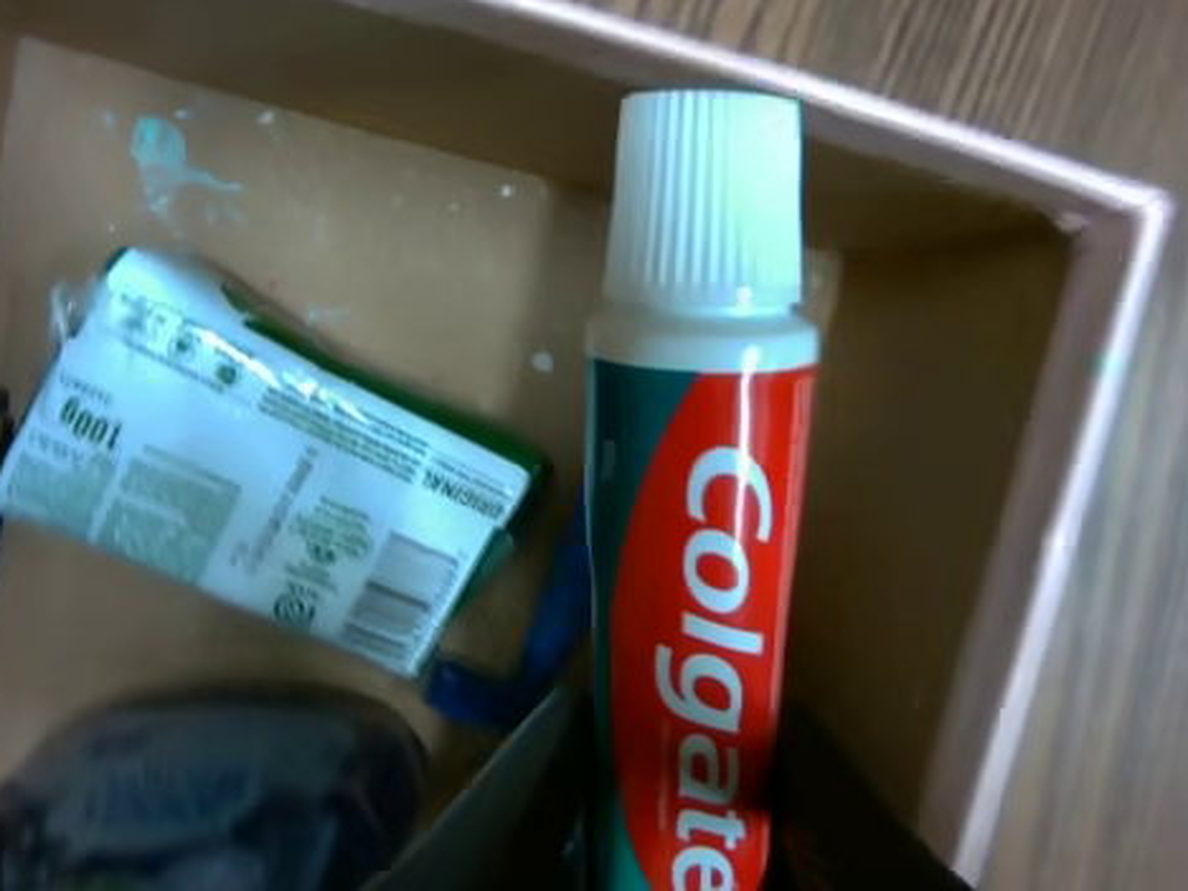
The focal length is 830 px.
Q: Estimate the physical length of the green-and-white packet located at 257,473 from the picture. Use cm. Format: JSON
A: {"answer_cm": 8.7}
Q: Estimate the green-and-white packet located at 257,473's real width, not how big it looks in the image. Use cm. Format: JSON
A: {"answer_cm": 5.2}
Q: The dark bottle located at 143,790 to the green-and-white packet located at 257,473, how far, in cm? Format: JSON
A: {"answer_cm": 5.9}
